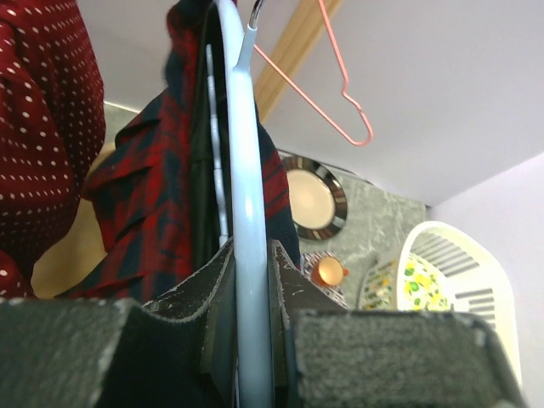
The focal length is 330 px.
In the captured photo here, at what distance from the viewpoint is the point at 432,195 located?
3.286 ft

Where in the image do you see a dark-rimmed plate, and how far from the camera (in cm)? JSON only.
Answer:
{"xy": [313, 196], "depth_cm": 82.4}

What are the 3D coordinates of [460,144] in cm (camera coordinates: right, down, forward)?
(46.0, -15.1, 80.1)

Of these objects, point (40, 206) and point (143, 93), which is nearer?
point (40, 206)

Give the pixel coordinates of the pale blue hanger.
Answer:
[246, 195]

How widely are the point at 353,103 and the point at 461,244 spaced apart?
0.441 metres

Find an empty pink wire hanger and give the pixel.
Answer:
(366, 121)

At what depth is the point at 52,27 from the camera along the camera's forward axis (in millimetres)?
262

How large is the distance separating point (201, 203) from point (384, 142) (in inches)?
27.95

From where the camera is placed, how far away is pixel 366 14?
0.539 m

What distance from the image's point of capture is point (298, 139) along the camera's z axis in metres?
0.831

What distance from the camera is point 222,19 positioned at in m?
0.185

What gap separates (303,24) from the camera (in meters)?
0.454

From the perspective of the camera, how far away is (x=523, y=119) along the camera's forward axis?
2.362 ft

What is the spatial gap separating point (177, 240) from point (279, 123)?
2.056 ft

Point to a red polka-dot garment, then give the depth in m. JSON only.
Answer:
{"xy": [42, 127], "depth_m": 0.242}

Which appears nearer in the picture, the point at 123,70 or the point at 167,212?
the point at 167,212

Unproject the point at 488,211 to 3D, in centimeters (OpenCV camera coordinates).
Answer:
(59.4, 1.4, 90.0)

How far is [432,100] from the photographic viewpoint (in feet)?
2.277

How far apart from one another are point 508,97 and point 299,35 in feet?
1.611
